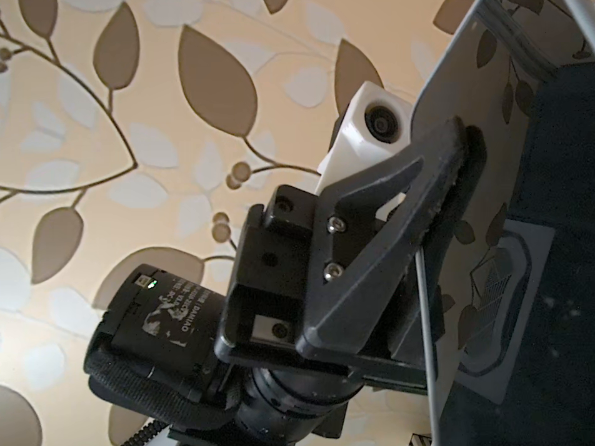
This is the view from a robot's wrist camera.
Need the closer of pixel x=320, y=283 and pixel x=37, y=150 to the camera.
pixel x=320, y=283
How far into the scene is pixel x=289, y=379, counting from the camera in centimeters?
20.7
depth from camera for pixel x=392, y=278
Answer in centimeters.
15.0
How distant is pixel x=325, y=43 from pixel x=110, y=27 in centimeters?
29.0
Pixel x=110, y=27 is how far from the camera in centimeters?
70.9
